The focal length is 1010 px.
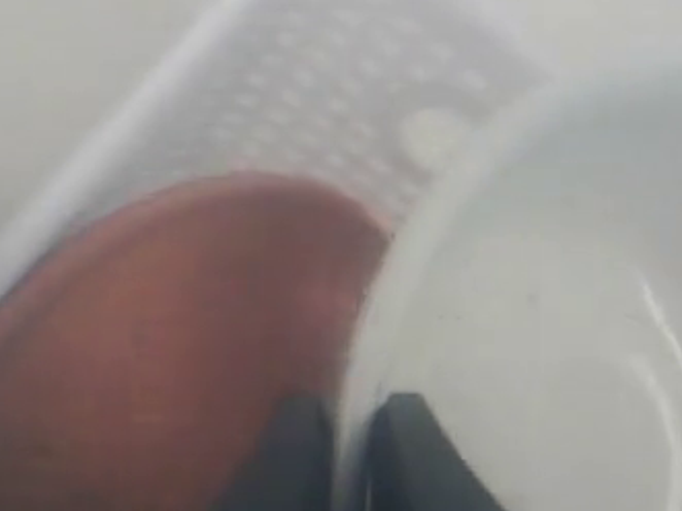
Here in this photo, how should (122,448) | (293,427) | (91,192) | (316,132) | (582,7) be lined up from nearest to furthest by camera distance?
1. (293,427)
2. (122,448)
3. (91,192)
4. (316,132)
5. (582,7)

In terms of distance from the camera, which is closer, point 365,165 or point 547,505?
point 547,505

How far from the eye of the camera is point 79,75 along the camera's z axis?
250 millimetres

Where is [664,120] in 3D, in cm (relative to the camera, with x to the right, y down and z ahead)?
(5.0, -2.1, 15.6)

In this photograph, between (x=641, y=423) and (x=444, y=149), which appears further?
(x=444, y=149)

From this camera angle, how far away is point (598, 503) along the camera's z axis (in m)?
0.171

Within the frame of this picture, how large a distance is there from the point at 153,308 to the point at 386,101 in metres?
0.150

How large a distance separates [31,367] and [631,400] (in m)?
0.098

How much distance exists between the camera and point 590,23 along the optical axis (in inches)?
13.98

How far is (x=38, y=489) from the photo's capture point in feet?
0.481

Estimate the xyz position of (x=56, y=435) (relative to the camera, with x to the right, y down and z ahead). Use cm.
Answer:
(-4.1, 2.6, 15.0)

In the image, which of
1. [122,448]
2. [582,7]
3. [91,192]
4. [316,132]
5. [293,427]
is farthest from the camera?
[582,7]

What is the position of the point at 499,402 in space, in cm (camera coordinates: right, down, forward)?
(2.5, 2.4, 16.3)

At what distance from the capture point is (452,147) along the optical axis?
302 mm

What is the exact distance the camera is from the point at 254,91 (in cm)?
27.3

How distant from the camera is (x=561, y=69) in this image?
13.35 inches

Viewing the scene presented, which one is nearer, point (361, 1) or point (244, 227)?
point (244, 227)

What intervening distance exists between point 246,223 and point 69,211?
0.077m

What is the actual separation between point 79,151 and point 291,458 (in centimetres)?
16.2

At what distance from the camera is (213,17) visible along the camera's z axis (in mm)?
274

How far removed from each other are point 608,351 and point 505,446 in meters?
0.025

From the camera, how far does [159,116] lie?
257 millimetres
